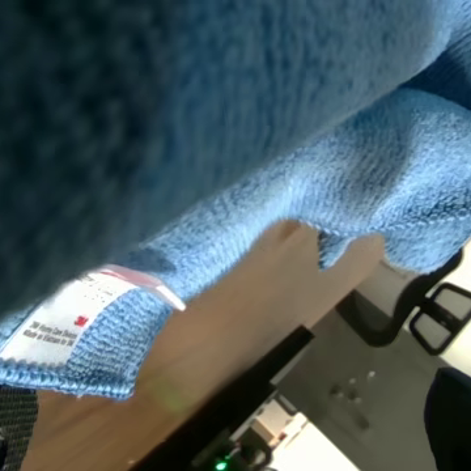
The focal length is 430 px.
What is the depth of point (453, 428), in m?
0.083
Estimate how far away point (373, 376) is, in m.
3.170
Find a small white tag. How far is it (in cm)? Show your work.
Location: (46, 335)
Opposite edges: (27, 360), (106, 275)
Size in the image = sqrt((106 - 27)^2 + (360 - 275)^2) = 116 px
Physical size: about 2.4 cm
Depth = focal length * physical size / size in the image = 430 * 2.4 / 116 = 8.9 cm
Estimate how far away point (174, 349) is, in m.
0.181
